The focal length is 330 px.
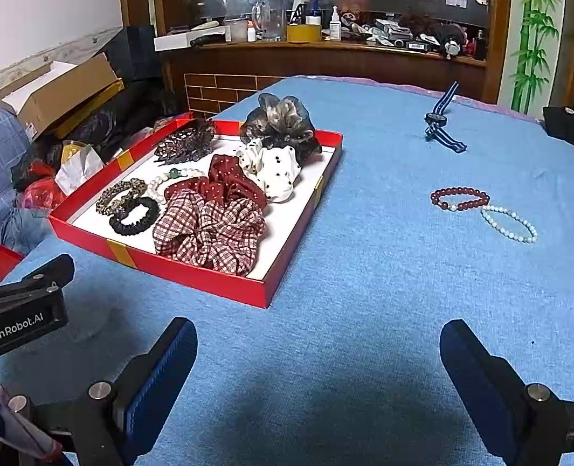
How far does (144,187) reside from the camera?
356 millimetres

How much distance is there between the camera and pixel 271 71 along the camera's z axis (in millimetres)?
961

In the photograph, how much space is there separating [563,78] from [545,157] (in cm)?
52.4

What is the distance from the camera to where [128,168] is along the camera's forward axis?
1.302 feet

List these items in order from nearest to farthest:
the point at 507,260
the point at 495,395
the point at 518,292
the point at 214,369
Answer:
the point at 495,395 < the point at 214,369 < the point at 518,292 < the point at 507,260

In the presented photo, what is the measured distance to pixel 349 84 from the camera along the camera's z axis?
2.318 feet

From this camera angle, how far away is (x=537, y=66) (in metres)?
0.702

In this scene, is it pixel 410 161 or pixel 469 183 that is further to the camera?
pixel 410 161

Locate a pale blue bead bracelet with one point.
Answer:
(509,223)

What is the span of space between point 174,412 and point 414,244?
234mm

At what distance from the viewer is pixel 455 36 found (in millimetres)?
699

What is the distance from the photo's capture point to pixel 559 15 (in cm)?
56.1

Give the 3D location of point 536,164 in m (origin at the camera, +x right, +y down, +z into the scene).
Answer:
(0.384, -0.108, 0.400)

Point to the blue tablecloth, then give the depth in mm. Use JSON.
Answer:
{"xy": [379, 290], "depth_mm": 241}

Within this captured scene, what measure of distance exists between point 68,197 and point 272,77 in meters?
0.822

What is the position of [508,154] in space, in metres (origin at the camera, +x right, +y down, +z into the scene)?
(0.345, -0.124, 0.425)

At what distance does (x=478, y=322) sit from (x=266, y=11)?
103.3 cm

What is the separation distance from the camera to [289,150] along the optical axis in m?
0.339

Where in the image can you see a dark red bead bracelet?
[460,199]

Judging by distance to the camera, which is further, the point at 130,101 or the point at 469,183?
the point at 130,101
